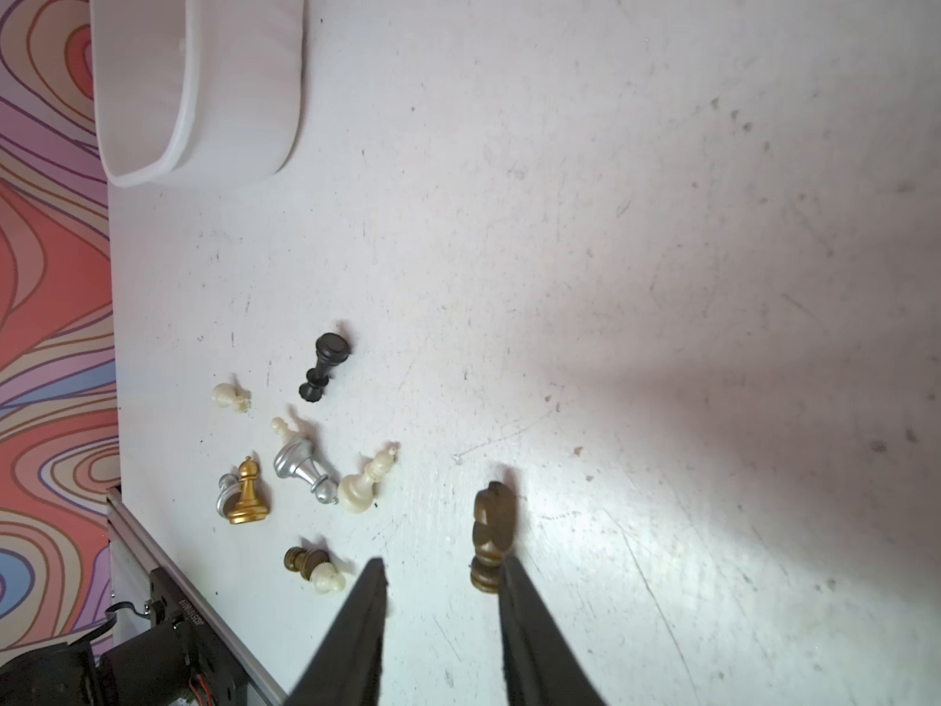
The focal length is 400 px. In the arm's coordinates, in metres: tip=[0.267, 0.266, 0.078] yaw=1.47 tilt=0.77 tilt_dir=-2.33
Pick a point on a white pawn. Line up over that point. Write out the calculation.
White pawn: pixel (356, 489)
Where the gripper would land: (560, 489)
Gap right in the image: about -0.106 m
Gap up in the image: about -0.020 m
Image right, in the arm's axes = (cos(yaw), sin(yaw)) = (cos(1.47), sin(1.47)) = (0.101, 0.995)
Image up, in the arm's axes = (-sin(yaw), cos(yaw)) = (-0.995, 0.101)
Move = gap right * image right + gap up * image up = -0.106 * (0.101, 0.995) + (-0.020) * (-0.995, 0.101) = (0.009, -0.107) m
New position = tip + move = (0.267, 0.266) + (0.009, -0.107) = (0.276, 0.159) m
Distance to move = sqrt(0.009^2 + (-0.107)^2) = 0.107 m
Lined up to begin with (within 0.02 m)? 0.107 >= 0.02, so no
